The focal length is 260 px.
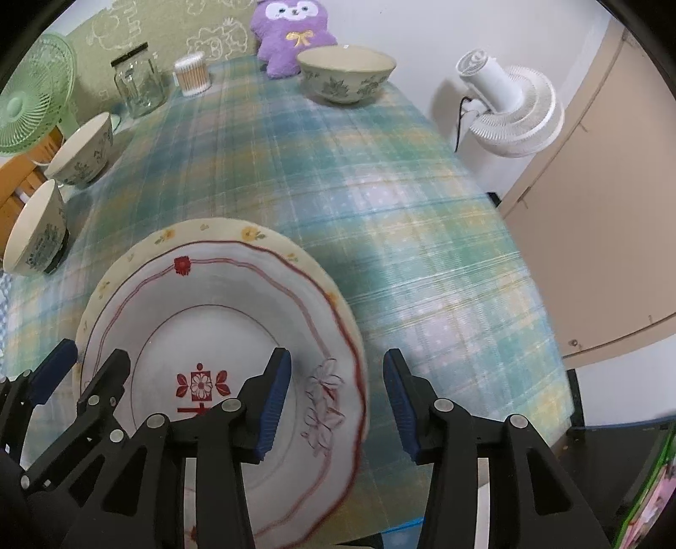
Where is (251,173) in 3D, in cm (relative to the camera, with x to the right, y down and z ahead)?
(-8.3, -11.2, 22.6)

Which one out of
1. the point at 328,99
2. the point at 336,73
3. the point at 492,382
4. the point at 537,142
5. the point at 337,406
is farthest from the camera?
the point at 537,142

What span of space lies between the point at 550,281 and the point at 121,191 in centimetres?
142.1

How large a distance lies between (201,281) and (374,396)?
0.428 ft

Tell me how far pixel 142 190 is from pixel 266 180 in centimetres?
15.3

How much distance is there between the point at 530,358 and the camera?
173 millimetres

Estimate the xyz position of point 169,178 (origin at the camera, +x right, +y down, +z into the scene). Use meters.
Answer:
(-0.183, -0.123, 0.224)

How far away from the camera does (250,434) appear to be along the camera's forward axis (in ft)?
0.223

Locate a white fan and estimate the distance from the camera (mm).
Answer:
(511, 106), 381 mm

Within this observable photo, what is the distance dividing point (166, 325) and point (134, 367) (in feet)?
0.122

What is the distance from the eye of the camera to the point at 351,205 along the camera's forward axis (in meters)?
0.216

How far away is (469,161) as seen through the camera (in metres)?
0.876

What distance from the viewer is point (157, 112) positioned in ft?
0.948

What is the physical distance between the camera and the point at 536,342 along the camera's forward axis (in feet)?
0.585

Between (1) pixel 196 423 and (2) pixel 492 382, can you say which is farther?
(2) pixel 492 382

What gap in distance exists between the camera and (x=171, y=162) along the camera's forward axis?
0.768 ft

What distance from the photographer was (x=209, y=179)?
22.3 cm

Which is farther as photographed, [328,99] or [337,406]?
[328,99]
